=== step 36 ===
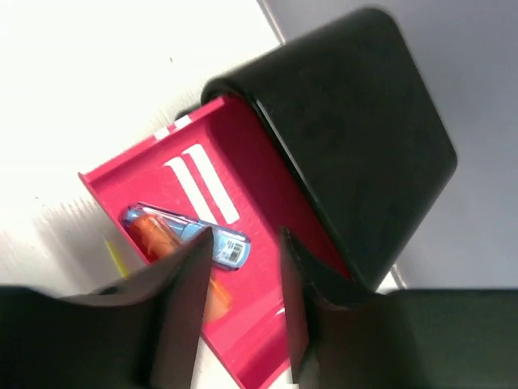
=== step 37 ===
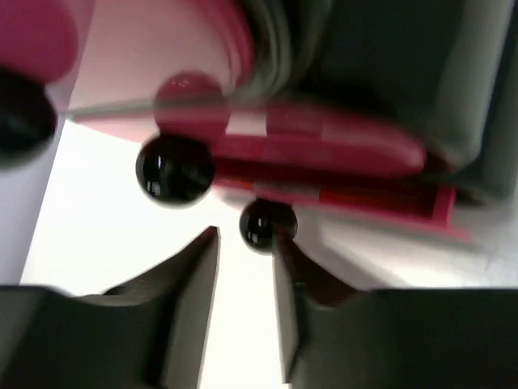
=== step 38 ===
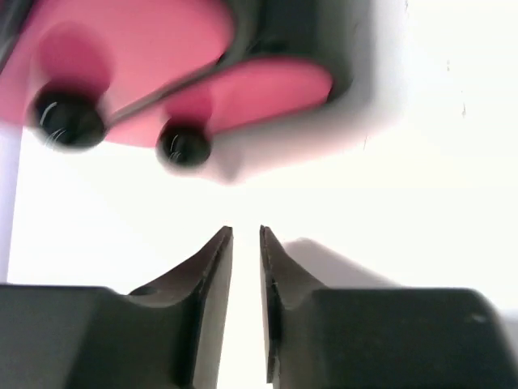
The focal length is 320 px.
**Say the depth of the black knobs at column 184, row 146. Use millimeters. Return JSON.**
{"result_mm": 178}

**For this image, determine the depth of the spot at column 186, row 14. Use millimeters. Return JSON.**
{"result_mm": 86}

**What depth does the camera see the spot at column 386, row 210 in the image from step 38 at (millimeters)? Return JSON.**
{"result_mm": 138}

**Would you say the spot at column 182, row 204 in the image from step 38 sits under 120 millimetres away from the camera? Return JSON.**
{"result": false}

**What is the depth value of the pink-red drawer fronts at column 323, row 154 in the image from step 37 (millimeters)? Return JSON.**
{"result_mm": 84}

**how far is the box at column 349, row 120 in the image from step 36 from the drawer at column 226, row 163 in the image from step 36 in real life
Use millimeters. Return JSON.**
{"result_mm": 93}

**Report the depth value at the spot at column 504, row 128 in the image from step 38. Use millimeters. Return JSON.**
{"result_mm": 112}

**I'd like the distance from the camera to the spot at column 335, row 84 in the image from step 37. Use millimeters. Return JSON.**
{"result_mm": 47}

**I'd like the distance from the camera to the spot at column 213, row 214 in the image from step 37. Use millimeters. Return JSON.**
{"result_mm": 258}

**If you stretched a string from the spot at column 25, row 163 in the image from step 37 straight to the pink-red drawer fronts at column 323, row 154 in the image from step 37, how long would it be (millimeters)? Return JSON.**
{"result_mm": 83}

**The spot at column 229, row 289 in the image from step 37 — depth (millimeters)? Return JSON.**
{"result_mm": 227}

